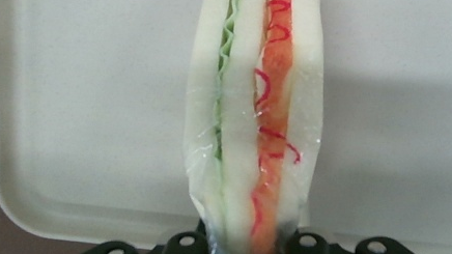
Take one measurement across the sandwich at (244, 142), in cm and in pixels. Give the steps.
True size ≈ 4.4 cm
Edge pixels: (184, 142), (319, 142)
Apparent size = 319 − 184 = 135 px
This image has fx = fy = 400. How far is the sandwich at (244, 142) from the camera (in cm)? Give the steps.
Distance from the camera = focal length × true size / apparent size = 400 × 4.4 / 135 = 13.0 cm
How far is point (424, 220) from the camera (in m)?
0.248
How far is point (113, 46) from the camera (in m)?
0.228
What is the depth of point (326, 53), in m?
0.228
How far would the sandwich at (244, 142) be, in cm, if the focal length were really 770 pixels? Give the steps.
Distance from the camera = focal length × true size / apparent size = 770 × 4.4 / 135 = 25.1 cm
